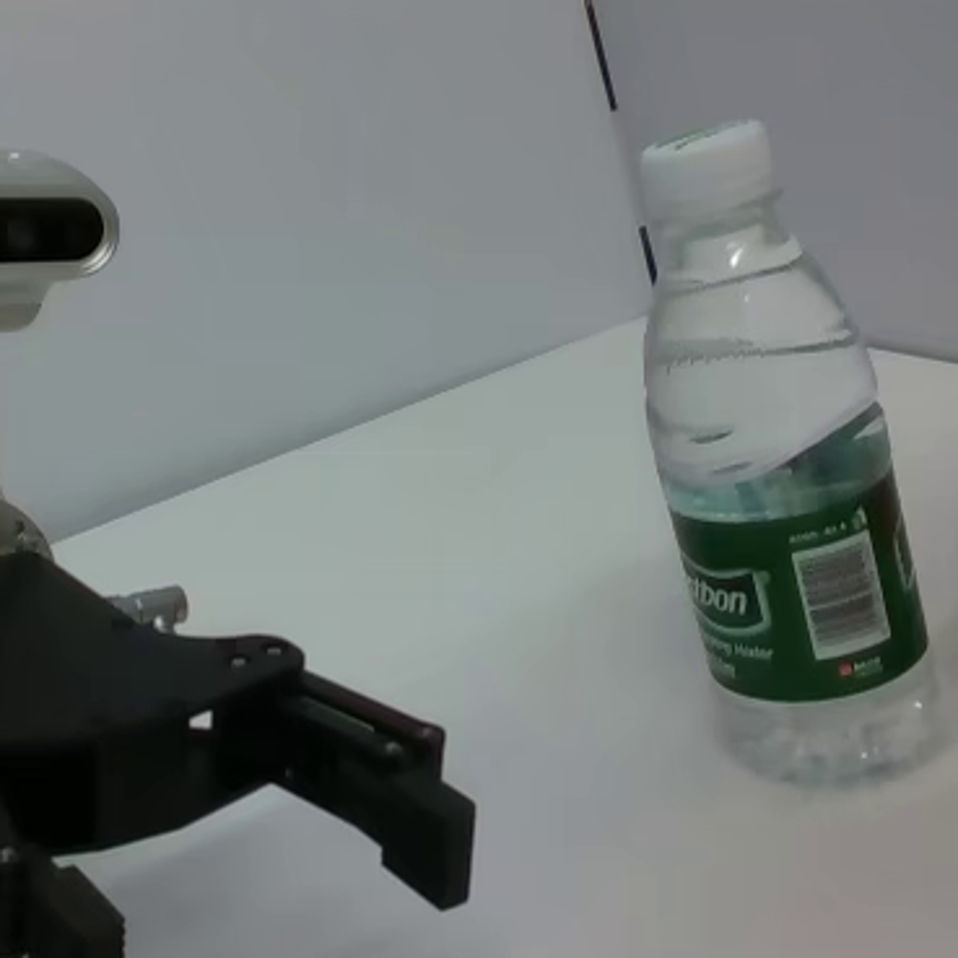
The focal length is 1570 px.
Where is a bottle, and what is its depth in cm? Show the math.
Position in the image: (777, 502)
Edge pixels: (695, 135), (854, 783)
Size in pixels = √((854 − 695)² + (783 − 135)²) = 667 px
True size ≈ 17.9 cm
Distance from the camera = focal length × true size / size in pixels = 1570 × 17.9 / 667 = 42.1 cm
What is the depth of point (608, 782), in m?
0.466
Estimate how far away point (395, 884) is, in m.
0.446
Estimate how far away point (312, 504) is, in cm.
78.6
